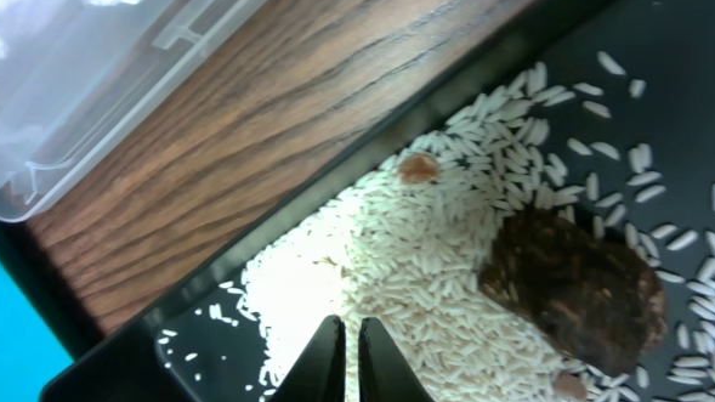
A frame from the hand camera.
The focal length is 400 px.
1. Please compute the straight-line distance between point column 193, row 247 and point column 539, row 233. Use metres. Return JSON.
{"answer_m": 0.114}
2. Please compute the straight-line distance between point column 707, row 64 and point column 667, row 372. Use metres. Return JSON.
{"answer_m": 0.079}
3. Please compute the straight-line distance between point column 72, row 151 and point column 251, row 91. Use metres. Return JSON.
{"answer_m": 0.075}
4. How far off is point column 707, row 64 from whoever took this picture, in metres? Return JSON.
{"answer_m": 0.084}
